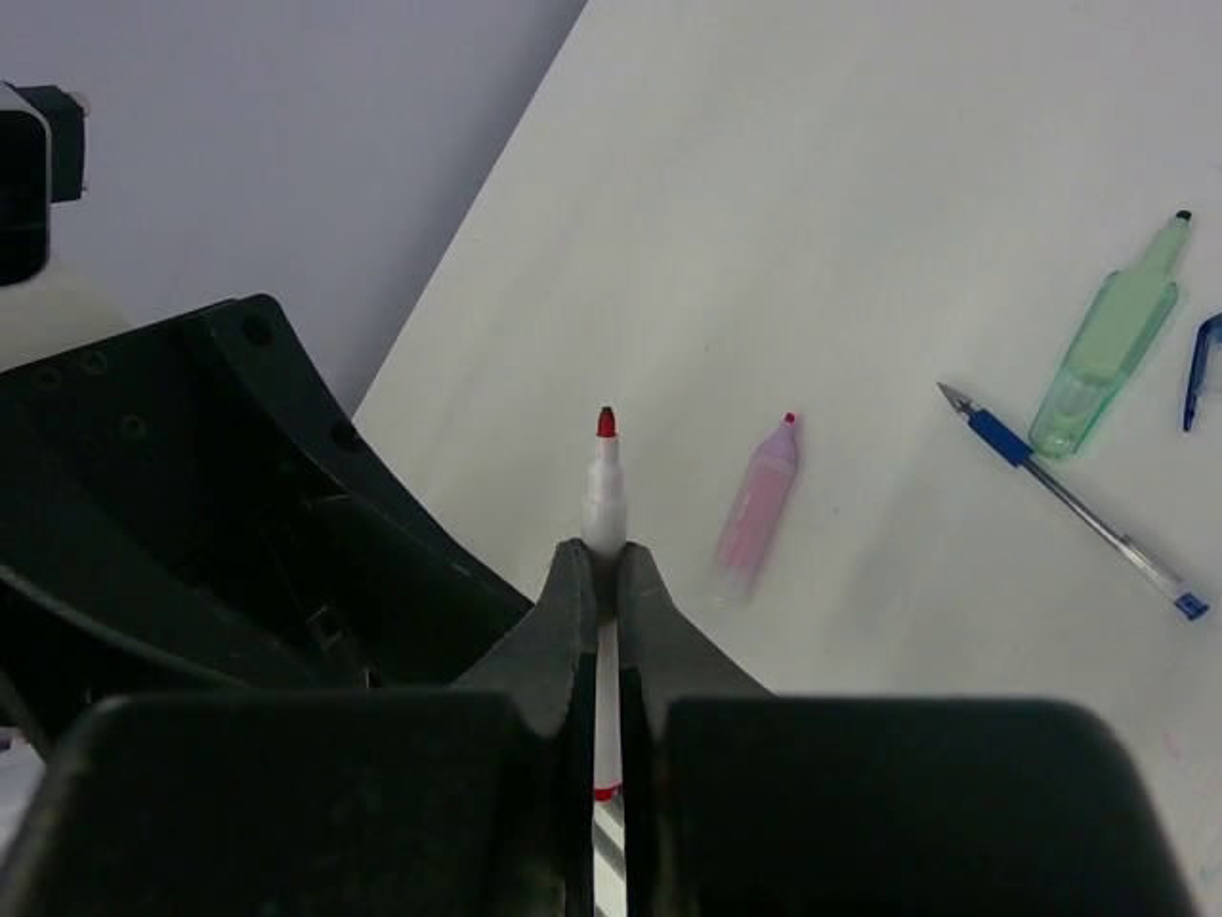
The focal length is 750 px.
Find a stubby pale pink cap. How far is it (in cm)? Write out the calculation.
Pixel: (758, 503)
Endpoints: (723, 601), (793, 413)
Size in the image = sqrt((793 - 723)^2 + (601 - 413)^2) = 201 px
True size: about 10.3 cm
Distance = focal length * true size / size in the image = 750 * 10.3 / 201 = 38.4 cm
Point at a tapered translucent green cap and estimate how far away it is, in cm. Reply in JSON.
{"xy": [1108, 344], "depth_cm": 30.4}
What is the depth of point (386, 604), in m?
0.18
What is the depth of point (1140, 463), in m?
0.29
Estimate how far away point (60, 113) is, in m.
0.15
